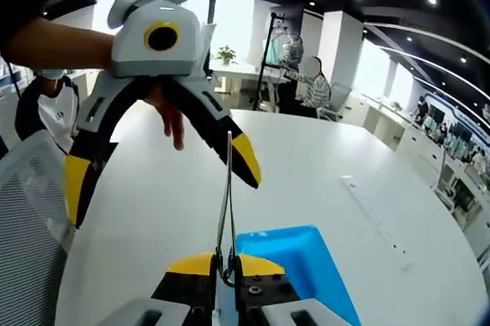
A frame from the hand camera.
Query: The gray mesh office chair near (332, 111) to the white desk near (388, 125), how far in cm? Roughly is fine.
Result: 139 centimeters.
